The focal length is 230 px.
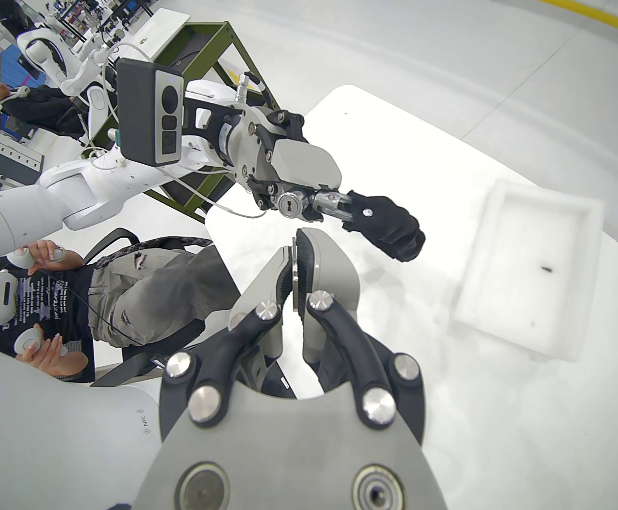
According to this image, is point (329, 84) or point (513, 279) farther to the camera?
point (329, 84)

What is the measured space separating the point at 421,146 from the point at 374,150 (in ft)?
0.341

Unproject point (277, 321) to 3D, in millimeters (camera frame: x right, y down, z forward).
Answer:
(-7, 27, 84)

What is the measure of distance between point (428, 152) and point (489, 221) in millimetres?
194

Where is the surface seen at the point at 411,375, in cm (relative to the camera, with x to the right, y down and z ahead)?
(3.5, 3.9, 6.8)

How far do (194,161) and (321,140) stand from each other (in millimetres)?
403

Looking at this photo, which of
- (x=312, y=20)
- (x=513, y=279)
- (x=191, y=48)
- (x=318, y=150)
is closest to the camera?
(x=318, y=150)

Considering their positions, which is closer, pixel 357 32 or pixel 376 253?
pixel 376 253

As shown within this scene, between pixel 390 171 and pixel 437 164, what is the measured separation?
94 mm

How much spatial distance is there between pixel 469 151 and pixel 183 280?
767 mm

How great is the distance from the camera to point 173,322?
73.7 centimetres

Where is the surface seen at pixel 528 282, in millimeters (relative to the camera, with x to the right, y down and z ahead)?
(378, 57, 345)

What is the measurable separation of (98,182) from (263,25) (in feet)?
8.846

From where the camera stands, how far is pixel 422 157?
489 millimetres

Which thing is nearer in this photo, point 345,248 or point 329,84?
point 345,248

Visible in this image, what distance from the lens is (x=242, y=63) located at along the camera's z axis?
202.6cm

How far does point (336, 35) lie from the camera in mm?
1641

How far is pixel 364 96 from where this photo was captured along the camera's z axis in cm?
59.6

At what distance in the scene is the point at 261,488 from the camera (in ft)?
0.150

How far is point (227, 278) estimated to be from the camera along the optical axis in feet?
2.290

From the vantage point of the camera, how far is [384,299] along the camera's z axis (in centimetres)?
44.0

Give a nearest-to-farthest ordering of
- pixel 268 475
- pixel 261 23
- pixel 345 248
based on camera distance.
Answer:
pixel 268 475 < pixel 345 248 < pixel 261 23

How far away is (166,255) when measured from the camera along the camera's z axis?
837mm
